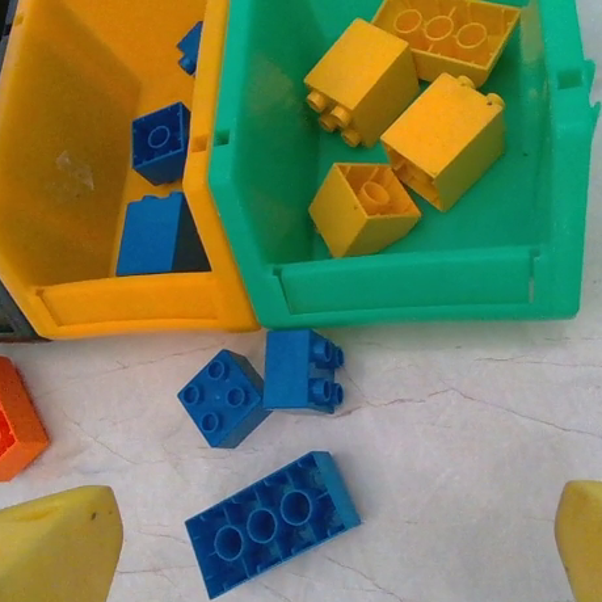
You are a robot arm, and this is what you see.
In the pointing direction, the distance still to close between the jaws and the yellow bin at (85, 171) is 208 millimeters.
To reach the yellow bin at (85, 171), the hand has to go left.
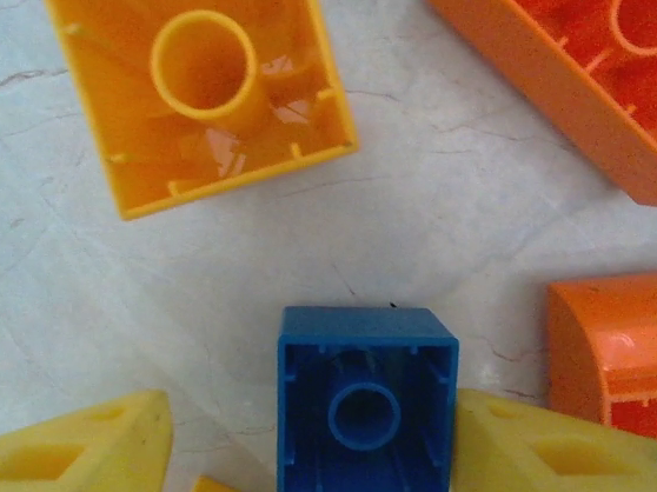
To reach the upturned blue brick at (366, 403), the hand has to go right.
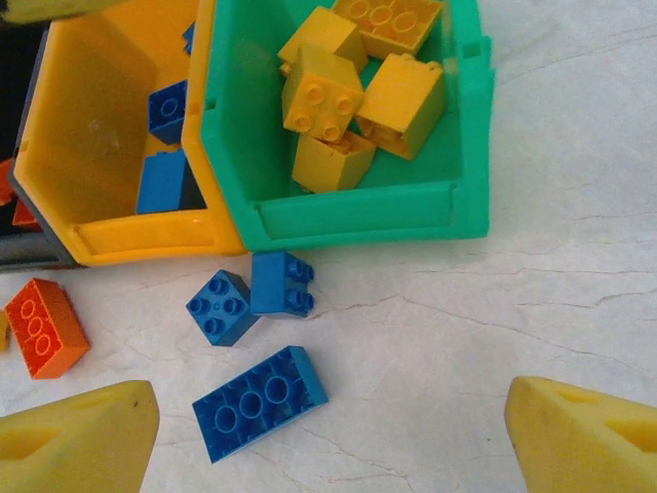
To reach the orange-red brick at (44, 325), the hand has to go left.
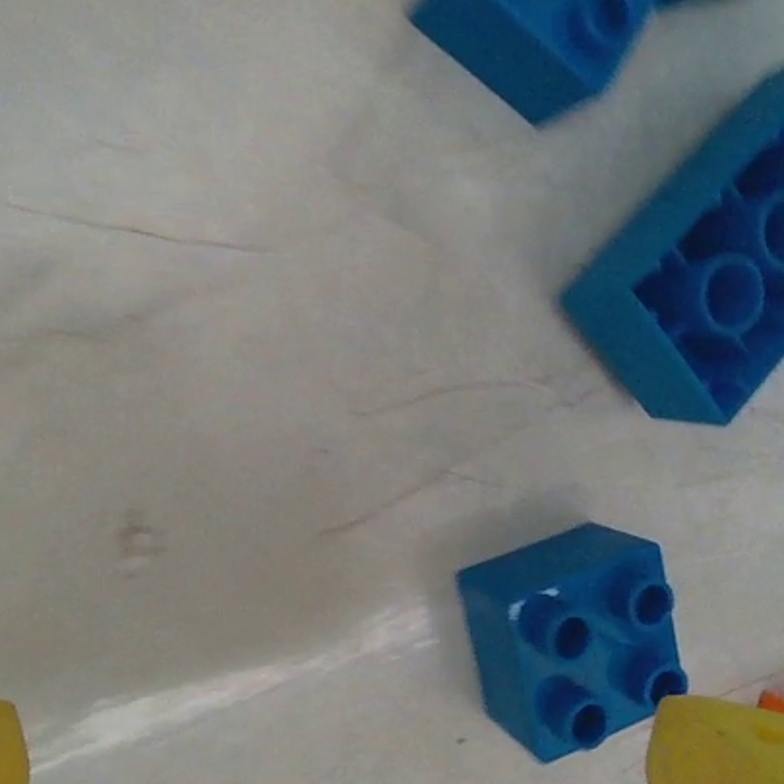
To reach the square four-stud blue brick at (573, 643), the hand has to go right.
